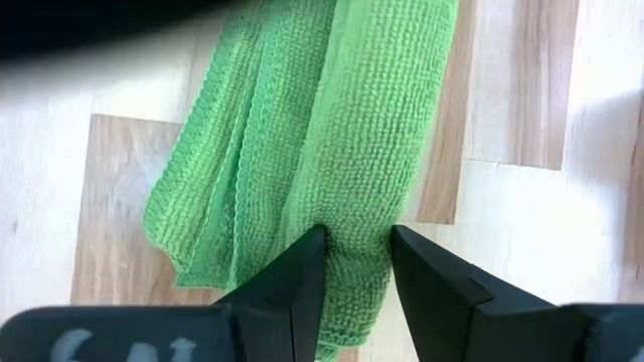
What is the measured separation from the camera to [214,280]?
11.1cm

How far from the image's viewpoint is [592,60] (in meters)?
0.123

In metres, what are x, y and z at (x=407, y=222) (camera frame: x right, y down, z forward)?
(0.030, 0.014, 0.119)

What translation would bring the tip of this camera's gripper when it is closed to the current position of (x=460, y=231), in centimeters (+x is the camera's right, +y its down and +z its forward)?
(4.0, -0.2, 1.1)

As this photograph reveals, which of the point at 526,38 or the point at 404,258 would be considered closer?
the point at 404,258

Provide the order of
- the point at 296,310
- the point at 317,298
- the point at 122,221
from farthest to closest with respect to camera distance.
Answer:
the point at 122,221, the point at 317,298, the point at 296,310

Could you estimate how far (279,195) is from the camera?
111 millimetres

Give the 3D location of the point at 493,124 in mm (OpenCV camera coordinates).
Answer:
(63, -22, 120)

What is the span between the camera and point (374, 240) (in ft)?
0.341

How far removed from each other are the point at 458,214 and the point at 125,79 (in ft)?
0.410

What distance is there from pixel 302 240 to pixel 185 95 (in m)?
0.064

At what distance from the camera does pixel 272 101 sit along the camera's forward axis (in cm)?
10.9

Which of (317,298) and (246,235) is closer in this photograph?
(317,298)

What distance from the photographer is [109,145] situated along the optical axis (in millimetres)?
107

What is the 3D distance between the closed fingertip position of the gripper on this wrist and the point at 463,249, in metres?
0.044

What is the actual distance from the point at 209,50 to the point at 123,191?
2.19 inches

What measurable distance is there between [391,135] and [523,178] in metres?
0.061

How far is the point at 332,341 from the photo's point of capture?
0.345 ft

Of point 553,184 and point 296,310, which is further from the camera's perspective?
point 553,184

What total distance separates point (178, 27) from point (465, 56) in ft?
0.330

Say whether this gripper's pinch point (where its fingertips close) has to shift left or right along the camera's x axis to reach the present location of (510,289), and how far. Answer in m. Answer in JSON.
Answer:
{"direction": "right", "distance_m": 0.026}

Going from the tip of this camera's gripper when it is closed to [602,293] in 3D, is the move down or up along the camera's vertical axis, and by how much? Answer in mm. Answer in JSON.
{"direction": "down", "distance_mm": 24}

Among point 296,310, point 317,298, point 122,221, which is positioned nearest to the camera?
point 296,310

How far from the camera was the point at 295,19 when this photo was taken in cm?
10.8

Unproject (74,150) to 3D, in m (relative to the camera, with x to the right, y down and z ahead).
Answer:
(-0.082, -0.011, 0.106)

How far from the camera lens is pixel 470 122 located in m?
0.119
